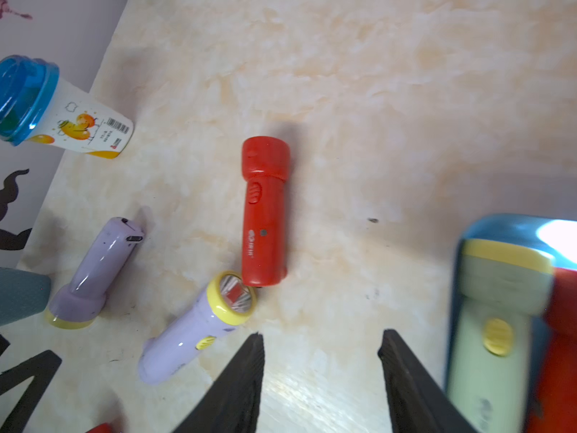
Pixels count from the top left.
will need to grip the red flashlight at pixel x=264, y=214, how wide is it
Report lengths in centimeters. 3.6
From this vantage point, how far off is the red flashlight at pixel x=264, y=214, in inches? 8.4
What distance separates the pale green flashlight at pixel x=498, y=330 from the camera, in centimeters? 13.4
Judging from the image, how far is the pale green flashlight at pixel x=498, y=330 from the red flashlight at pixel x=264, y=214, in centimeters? 17.9
